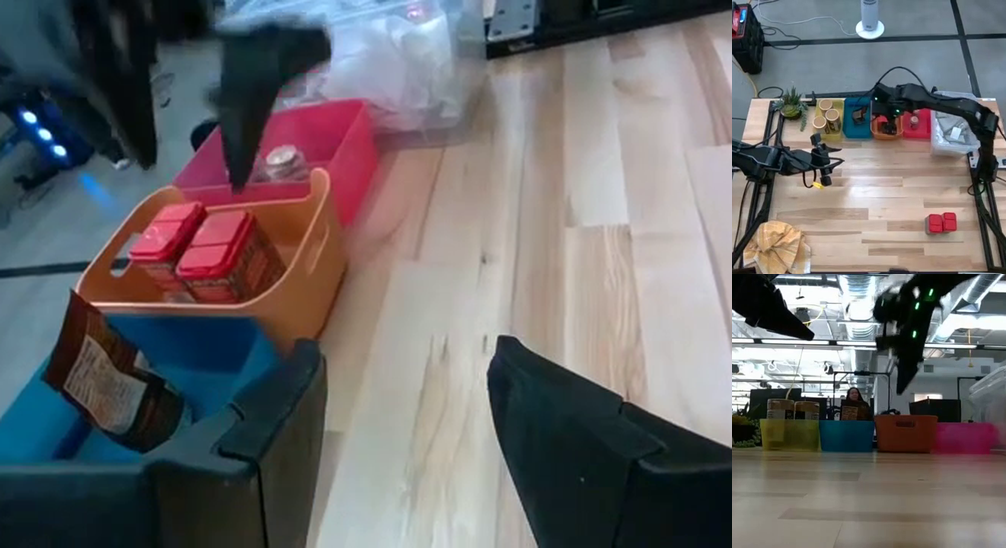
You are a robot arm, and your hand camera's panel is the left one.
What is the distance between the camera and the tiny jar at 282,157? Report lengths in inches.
18.9 in.

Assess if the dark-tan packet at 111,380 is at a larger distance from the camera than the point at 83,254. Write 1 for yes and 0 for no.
0

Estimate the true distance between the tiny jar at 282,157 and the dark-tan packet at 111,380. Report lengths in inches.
10.2 in.

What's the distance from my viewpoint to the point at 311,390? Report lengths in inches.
3.3 in.

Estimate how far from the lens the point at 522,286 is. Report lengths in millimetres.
356 mm.

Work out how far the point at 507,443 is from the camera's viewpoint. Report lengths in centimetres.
9.4 cm.

